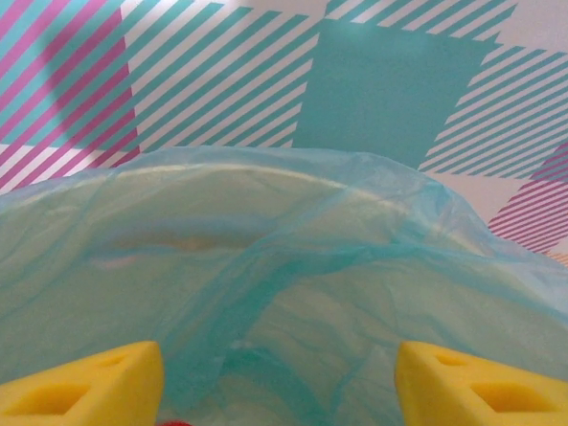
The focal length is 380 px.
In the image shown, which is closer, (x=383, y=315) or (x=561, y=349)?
(x=561, y=349)

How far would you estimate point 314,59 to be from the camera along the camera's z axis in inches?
7.26

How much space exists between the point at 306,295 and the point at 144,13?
0.154 m

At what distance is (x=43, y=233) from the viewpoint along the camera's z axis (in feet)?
0.439

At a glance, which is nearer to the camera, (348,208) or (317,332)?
(348,208)

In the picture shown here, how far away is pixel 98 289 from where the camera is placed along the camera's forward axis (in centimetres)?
16.7

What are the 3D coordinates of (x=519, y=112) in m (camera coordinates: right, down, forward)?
(0.138, -0.059, 0.221)

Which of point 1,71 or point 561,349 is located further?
point 1,71

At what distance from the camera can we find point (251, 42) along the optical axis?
6.87 inches

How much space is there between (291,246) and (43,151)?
152mm

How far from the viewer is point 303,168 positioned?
0.157 meters

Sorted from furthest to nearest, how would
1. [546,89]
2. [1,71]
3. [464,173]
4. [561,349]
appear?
1. [464,173]
2. [546,89]
3. [1,71]
4. [561,349]

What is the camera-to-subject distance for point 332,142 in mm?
225

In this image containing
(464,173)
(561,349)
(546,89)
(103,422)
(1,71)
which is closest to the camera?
(103,422)

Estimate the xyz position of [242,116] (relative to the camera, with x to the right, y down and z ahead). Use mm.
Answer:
(-22, -53, 205)

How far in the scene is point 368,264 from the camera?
0.558 ft

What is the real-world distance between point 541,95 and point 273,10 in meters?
0.159

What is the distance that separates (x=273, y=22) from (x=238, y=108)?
0.048m

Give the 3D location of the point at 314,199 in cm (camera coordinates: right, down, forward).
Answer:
(1.3, -0.6, 15.7)

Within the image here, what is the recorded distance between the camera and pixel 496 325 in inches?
5.47

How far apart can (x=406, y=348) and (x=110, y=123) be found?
184 mm

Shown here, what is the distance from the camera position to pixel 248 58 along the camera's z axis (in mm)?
180

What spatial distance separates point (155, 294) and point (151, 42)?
4.70 inches
